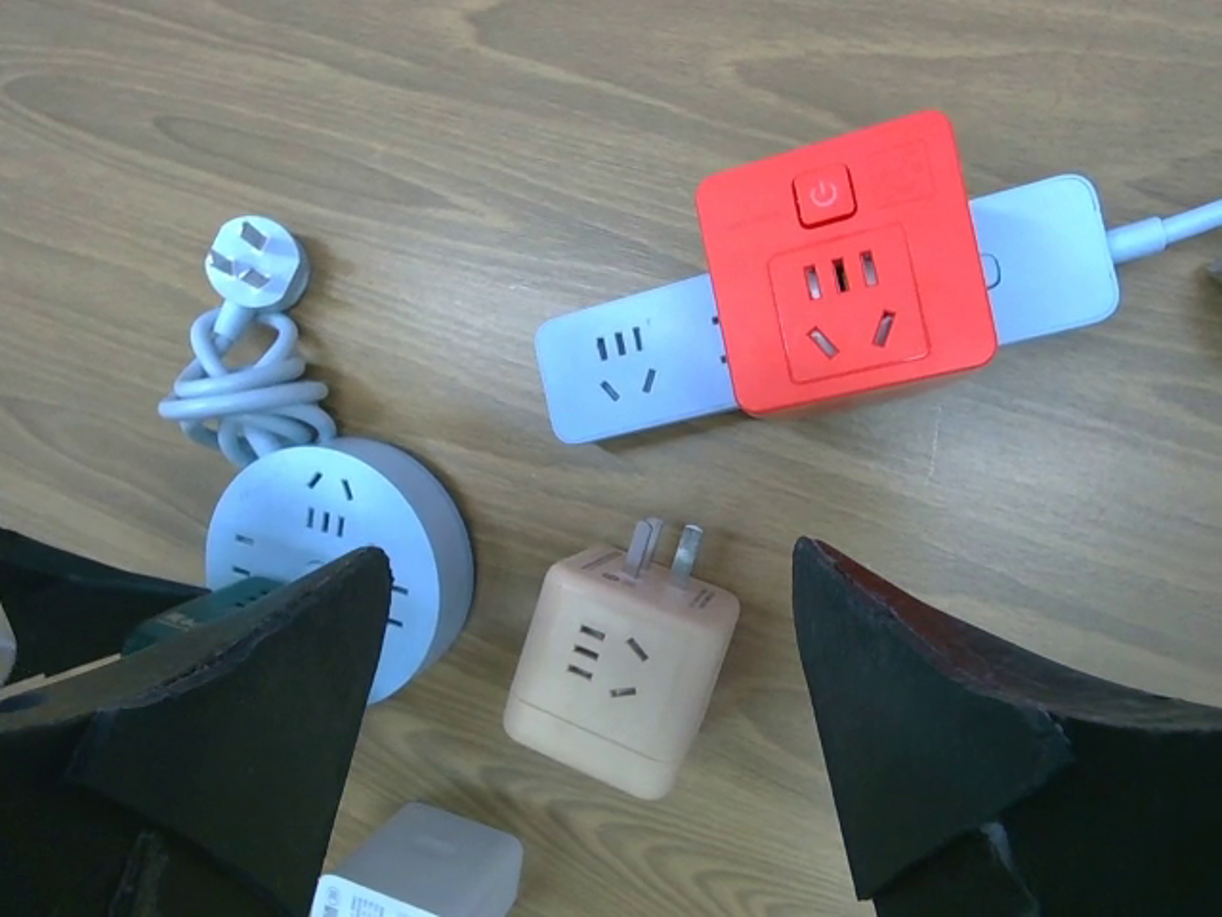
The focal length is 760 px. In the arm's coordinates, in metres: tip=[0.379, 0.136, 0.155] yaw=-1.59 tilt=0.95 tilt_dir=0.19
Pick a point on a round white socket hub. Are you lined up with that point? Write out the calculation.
Round white socket hub: at (308, 505)
Spot straight below the gripper: (696, 535)
Gap right in the image ≈ -0.140 m
Gap up in the image ≈ 0.011 m
Image right, in the arm's axes = (cos(yaw), sin(yaw)) = (cos(-1.59), sin(-1.59)) = (-0.019, -1.000)
Image up, in the arm's axes = (-sin(yaw), cos(yaw)) = (1.000, -0.019)
Move = gap right * image right + gap up * image up = -0.140 * (-0.019, -1.000) + 0.011 * (1.000, -0.019) = (0.014, 0.140) m
New position = tip + move = (0.379, 0.136) + (0.014, 0.140) = (0.393, 0.276) m
Distance to move = sqrt(0.014^2 + 0.140^2) = 0.141 m
Lined up (within 0.02 m)? 0.141 >= 0.02, so no
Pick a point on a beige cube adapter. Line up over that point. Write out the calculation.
Beige cube adapter: at (631, 635)
Spot straight below the gripper: (696, 535)
Gap right in the image ≈ -0.012 m
Gap up in the image ≈ -0.027 m
Image right, in the arm's axes = (cos(yaw), sin(yaw)) = (cos(-1.59), sin(-1.59)) = (-0.019, -1.000)
Image up, in the arm's axes = (-sin(yaw), cos(yaw)) = (1.000, -0.019)
Move = gap right * image right + gap up * image up = -0.012 * (-0.019, -1.000) + (-0.027) * (1.000, -0.019) = (-0.027, 0.013) m
New position = tip + move = (0.379, 0.136) + (-0.027, 0.013) = (0.352, 0.149) m
Distance to move = sqrt((-0.027)^2 + 0.013^2) = 0.030 m
Lined up already (within 0.02 m)? 0.030 >= 0.02, so no
